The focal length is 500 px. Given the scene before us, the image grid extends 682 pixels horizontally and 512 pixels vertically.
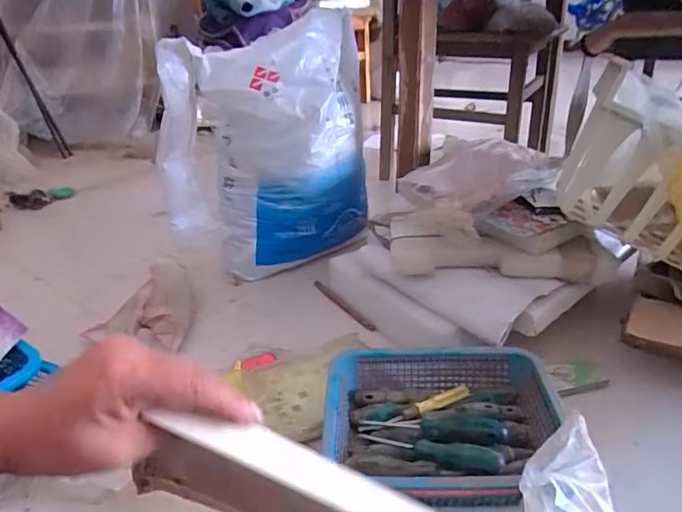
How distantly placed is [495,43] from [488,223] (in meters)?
1.31

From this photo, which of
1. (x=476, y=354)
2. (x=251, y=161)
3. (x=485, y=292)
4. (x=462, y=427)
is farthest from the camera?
(x=251, y=161)

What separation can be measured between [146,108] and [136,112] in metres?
0.07

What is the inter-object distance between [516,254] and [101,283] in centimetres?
82.5

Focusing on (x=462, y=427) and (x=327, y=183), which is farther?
(x=327, y=183)

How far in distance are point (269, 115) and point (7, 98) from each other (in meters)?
1.43

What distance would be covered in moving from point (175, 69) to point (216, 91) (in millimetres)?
82

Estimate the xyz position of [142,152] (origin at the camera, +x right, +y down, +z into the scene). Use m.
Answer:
(-0.702, -0.368, 1.801)

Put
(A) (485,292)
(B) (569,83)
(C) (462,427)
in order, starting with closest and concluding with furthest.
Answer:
(C) (462,427) → (A) (485,292) → (B) (569,83)

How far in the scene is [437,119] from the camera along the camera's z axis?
5.095ft

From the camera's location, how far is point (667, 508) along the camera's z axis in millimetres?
580

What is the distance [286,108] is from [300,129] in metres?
0.05

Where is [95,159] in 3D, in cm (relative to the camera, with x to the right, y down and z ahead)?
(-90.7, -35.8, 188.9)

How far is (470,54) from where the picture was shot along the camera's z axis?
1838 mm

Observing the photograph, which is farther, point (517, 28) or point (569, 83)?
point (517, 28)

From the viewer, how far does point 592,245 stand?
32.88 inches

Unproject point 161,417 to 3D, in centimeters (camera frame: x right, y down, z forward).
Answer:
(-9.4, 8.4, 26.6)

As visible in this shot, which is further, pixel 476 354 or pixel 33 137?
pixel 33 137

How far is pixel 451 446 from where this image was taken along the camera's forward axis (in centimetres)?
56.0

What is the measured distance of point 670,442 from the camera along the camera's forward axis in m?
0.66

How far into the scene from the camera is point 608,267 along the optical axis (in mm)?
810

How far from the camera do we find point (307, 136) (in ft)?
2.82

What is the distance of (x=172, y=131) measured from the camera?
80.6cm
